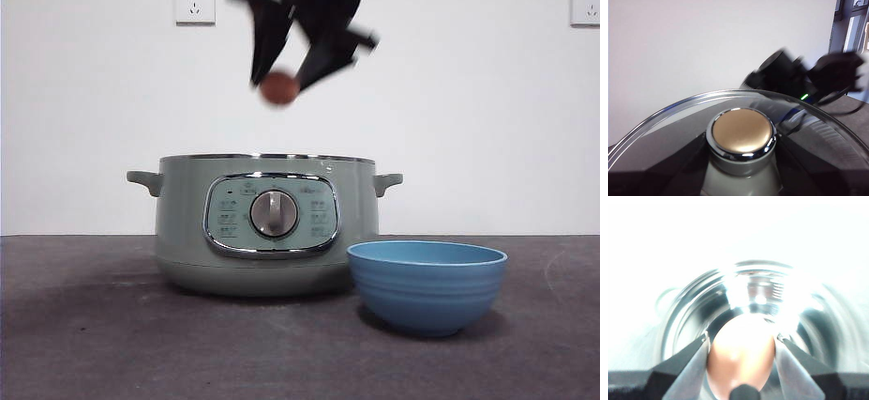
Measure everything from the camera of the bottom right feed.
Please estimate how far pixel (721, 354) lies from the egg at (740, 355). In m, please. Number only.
0.013
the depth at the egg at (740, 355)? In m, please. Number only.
0.108
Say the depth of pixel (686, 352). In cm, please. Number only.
9.8
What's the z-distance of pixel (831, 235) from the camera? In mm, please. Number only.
429
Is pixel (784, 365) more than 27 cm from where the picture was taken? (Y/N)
N.
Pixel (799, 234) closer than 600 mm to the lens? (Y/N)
Y.
